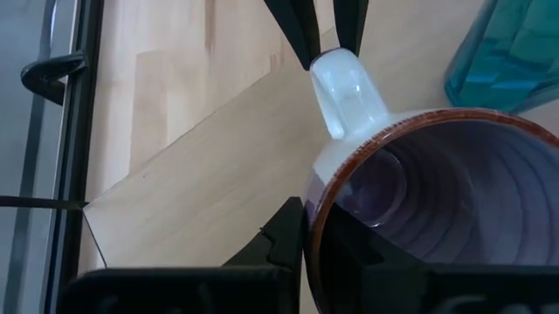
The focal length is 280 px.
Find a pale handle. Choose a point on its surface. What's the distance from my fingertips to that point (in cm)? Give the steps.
Where the fingertips would meet: at (308, 209), depth: about 11.0 cm
Pale handle: at (348, 96), depth: about 10.7 cm
Ahead = object depth - fingertip depth = 10.7 - 11.0 = -0.3 cm
Right of the fingertips: about 1.5 cm
Down from the fingertips: about -4.3 cm
Distance = sqrt(ahead^2 + right^2 + down^2) = sqrt((-0.3)^2 + 1.5^2 + (-4.3)^2) = 4.6 cm
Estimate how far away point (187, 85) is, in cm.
31.6
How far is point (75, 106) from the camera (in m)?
0.312
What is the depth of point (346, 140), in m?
0.105
